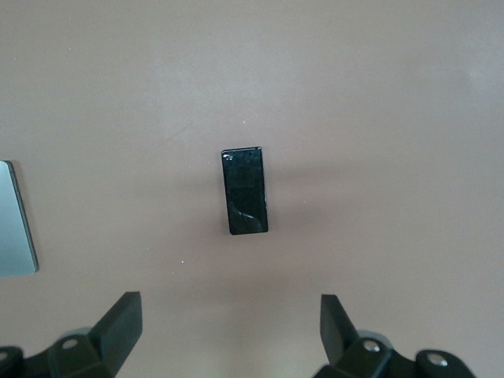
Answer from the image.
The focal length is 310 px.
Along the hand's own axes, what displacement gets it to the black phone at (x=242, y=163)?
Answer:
0.6 cm to the left, then 6.3 cm up, then 38.4 cm forward
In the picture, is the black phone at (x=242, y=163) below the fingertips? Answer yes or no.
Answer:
no
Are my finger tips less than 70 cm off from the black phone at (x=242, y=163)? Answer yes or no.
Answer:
yes
